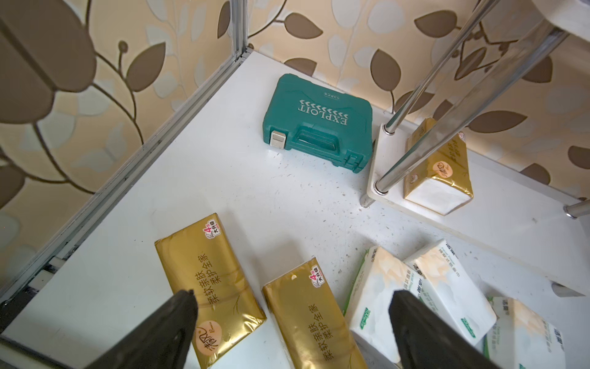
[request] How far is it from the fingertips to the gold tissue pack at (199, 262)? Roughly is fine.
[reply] about 0.21 metres
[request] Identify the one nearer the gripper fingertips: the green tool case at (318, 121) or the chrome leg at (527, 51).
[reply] the chrome leg
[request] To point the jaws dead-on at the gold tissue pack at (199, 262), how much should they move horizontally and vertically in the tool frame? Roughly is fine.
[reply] left: 0.12 metres / down: 0.11 metres
